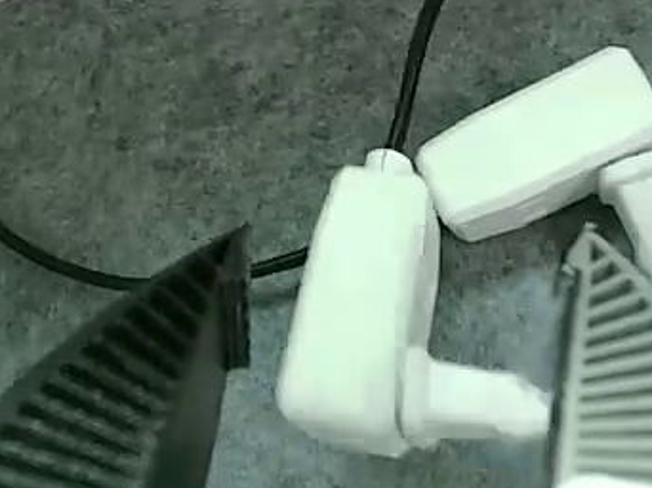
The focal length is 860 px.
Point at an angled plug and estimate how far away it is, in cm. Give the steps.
Pixel: (542, 143)
Edges: (517, 91), (572, 202)
Size in the image = √((572 − 517)² + (202 − 91)²) = 124 px
Physical size ≈ 2.7 cm
Distance from the camera = focal length × physical size ÷ size in the image = 860 × 2.7 ÷ 124 = 18.7 cm
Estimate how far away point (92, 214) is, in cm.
23.2
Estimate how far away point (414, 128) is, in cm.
21.3
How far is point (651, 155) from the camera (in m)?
0.177
